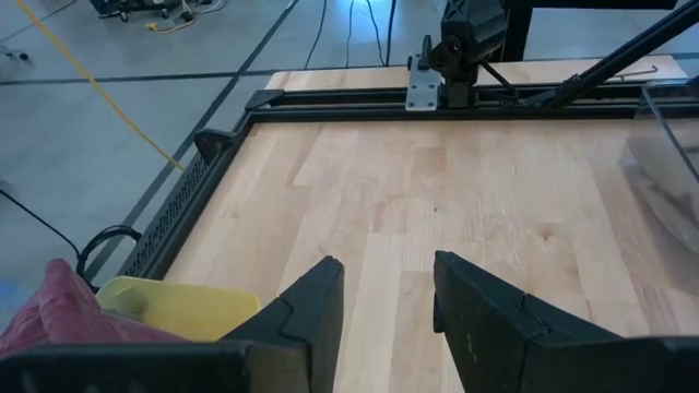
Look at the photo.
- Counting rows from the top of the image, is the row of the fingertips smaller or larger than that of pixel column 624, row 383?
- The row number is smaller for the fingertips.
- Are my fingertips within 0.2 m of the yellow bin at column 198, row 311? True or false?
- false
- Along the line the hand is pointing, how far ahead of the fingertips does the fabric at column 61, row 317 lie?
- Roughly 11.2 cm ahead of the tips.
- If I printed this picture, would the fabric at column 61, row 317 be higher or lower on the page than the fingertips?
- The fabric at column 61, row 317 is lower in the picture.
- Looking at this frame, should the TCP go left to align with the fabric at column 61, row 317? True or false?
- true
